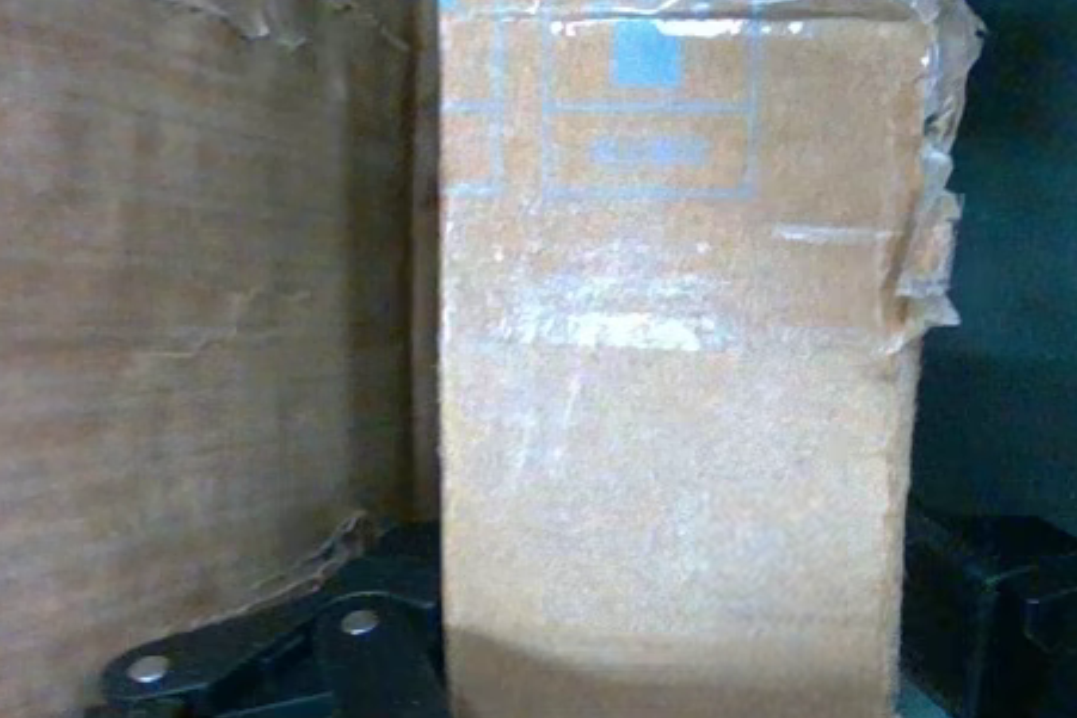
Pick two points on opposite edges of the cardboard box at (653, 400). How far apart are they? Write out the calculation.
Physical size ≈ 5.4 cm
Edges: (438, 400), (913, 400)
Apparent size = 913 - 438 = 475 px
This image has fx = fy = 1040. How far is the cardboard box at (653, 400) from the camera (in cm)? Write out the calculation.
Distance = focal length × physical size / apparent size = 1040 × 5.4 / 475 = 11.8 cm
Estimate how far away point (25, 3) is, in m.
0.098
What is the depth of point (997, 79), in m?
0.199
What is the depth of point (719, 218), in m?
0.113
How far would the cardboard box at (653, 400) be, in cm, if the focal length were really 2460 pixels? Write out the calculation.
Distance = focal length × physical size / apparent size = 2460 × 5.4 / 475 = 28.0 cm
